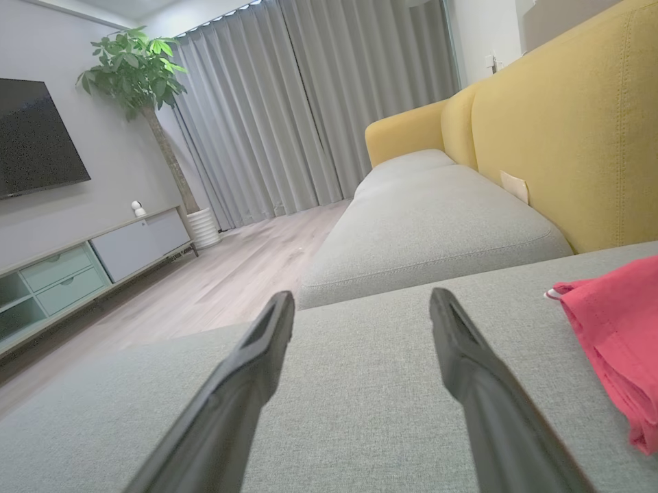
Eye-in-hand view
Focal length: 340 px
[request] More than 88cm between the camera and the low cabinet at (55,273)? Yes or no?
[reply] Yes
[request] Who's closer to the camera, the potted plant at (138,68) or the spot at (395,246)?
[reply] The spot at (395,246)
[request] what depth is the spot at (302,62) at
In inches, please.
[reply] 142.0in
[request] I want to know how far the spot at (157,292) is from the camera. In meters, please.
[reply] 2.445m
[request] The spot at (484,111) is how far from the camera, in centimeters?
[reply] 121.0cm
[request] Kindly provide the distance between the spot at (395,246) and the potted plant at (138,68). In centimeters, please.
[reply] 327.1cm
